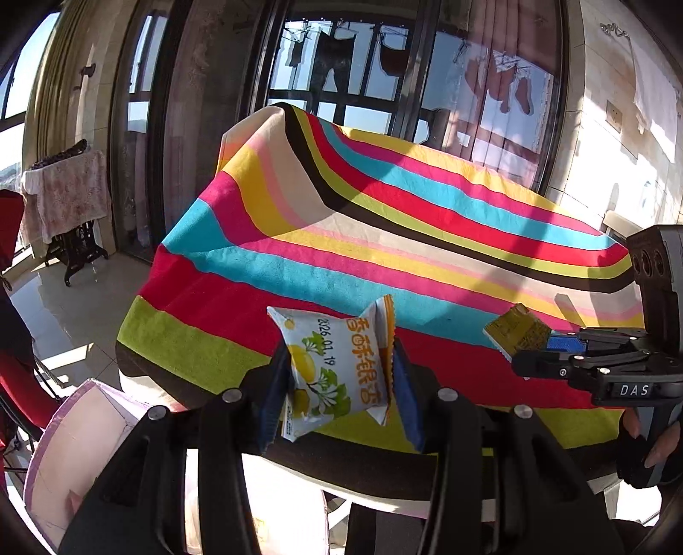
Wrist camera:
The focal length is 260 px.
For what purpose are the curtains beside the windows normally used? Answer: Blocking light and providing privacy.
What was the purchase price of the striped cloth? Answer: The price of the striped cloth cannot be determined from the photo.
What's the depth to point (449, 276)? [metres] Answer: 0.330 m
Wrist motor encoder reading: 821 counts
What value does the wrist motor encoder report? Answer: The wrist motor encoder reports 821 counts.
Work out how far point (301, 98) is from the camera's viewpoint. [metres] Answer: 1.705 m
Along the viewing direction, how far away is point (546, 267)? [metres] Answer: 0.450 m
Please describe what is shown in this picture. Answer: A black gripper holds a small white packet in front of a surface covered with a multicoloured striped cloth, while a second gripper at the right holds a small gold packet and laundry hangs beyond the windows.
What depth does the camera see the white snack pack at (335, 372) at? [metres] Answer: 0.098 m
